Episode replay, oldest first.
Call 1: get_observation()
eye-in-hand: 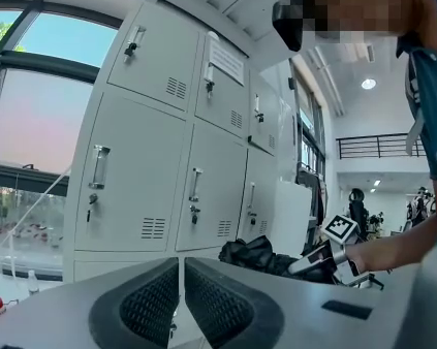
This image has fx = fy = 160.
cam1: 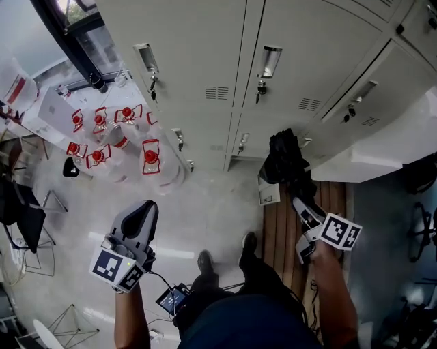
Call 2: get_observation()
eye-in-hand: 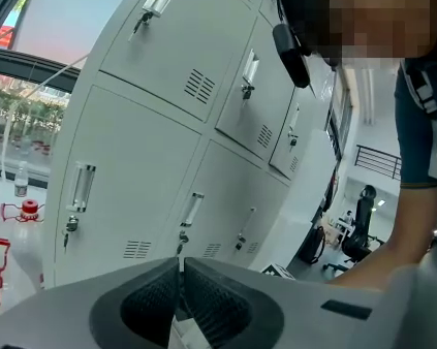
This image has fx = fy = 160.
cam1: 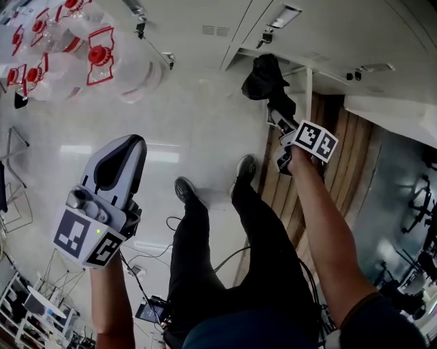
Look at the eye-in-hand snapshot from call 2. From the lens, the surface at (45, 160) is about 668 mm away.
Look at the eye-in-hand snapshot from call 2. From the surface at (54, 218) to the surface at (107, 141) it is 216 mm.
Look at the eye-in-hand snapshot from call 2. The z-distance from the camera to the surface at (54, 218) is 212 mm.
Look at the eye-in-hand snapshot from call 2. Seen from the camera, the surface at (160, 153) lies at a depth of 345 mm.
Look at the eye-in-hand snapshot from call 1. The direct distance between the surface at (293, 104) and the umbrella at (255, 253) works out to 2824 mm.
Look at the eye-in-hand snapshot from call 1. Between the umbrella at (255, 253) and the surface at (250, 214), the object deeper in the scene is the surface at (250, 214).
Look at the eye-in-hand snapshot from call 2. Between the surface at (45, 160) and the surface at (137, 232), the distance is 1046 mm.
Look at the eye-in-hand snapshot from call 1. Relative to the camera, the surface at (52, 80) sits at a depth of 641 mm.
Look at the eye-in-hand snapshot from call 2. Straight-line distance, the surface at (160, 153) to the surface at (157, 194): 106 mm.
